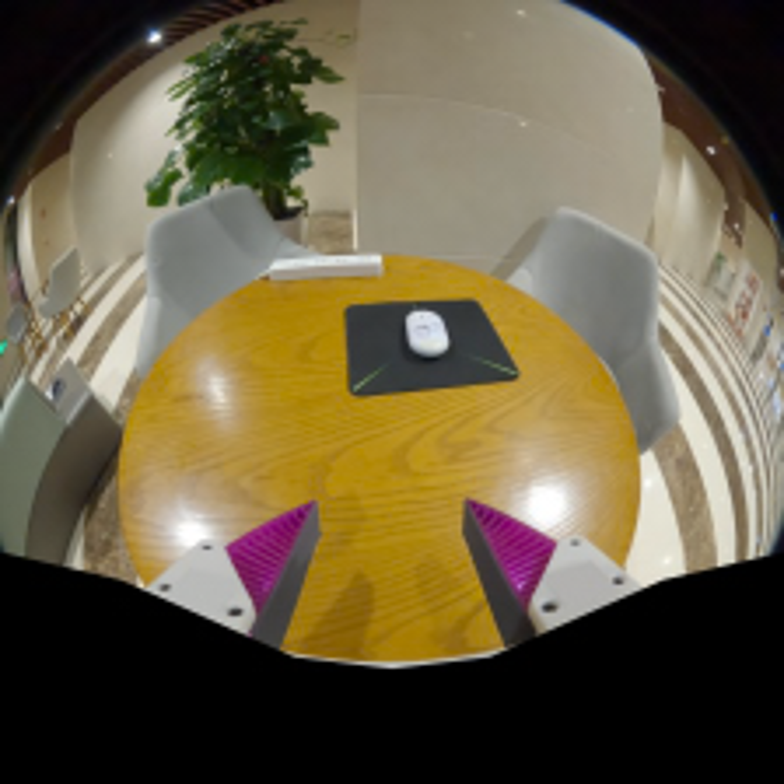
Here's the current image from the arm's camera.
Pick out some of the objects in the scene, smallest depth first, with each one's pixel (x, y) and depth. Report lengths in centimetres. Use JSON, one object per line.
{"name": "white computer mouse", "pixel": [425, 330], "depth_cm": 44.6}
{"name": "black mouse pad", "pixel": [376, 341], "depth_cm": 46.6}
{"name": "white power strip", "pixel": [337, 264], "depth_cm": 57.6}
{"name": "gray chair", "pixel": [593, 274], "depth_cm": 87.6}
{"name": "gray chair", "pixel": [201, 253], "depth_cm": 89.2}

